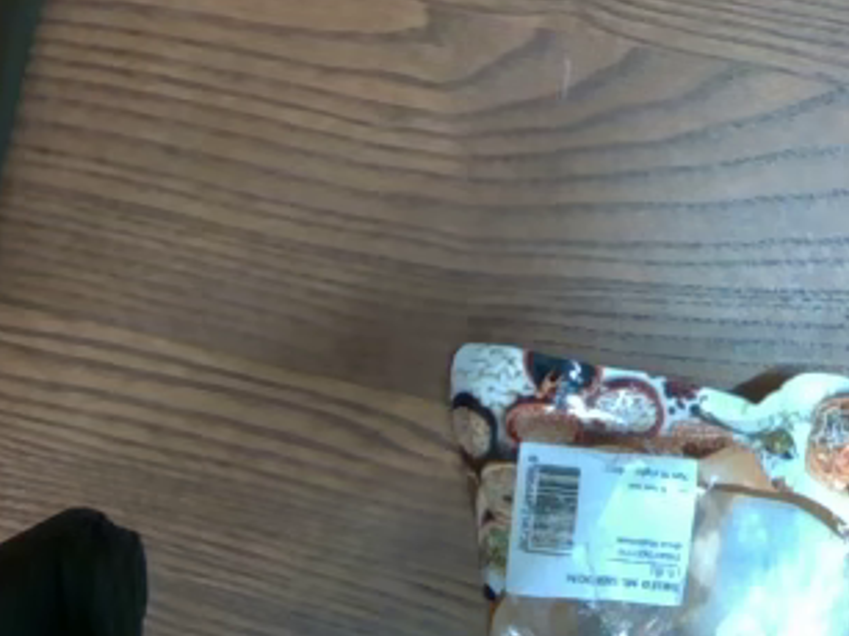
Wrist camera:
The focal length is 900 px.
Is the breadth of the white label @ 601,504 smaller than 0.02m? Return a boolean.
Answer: False
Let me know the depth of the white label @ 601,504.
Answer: 240mm
